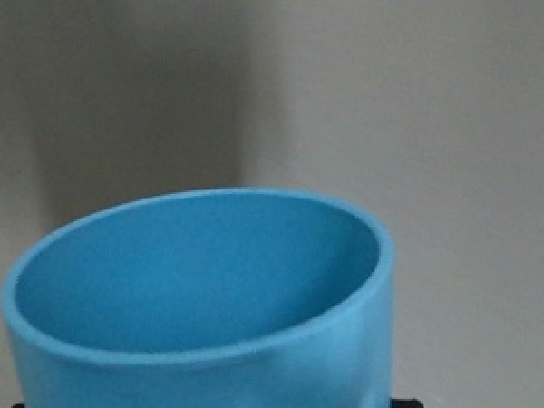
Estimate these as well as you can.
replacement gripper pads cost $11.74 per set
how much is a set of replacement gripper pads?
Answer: A set costs $11.74.
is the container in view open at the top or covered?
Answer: It's open at the top, with no lid on it.
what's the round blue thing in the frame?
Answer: It looks like a plain cup or a similar round container.
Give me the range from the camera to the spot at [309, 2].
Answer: 23.2cm.
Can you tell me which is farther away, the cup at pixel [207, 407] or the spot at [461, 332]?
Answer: The spot at [461, 332].
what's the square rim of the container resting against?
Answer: The rim isn't square, it's round, and it isn't visibly resting against anything.
